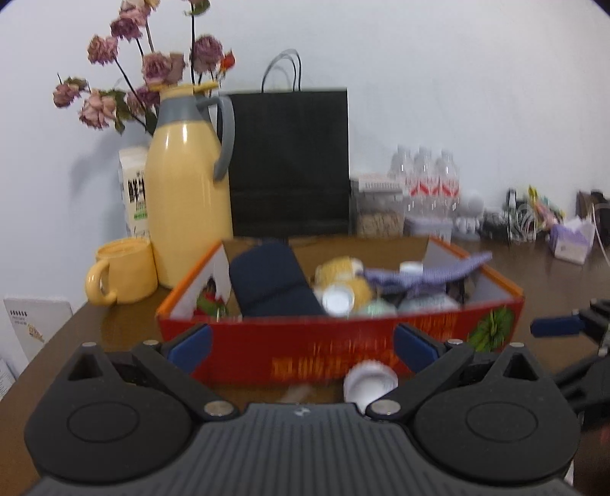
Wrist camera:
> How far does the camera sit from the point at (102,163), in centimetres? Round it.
About 56 centimetres from the camera.
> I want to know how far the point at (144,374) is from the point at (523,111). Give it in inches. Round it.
Just about 42 inches.
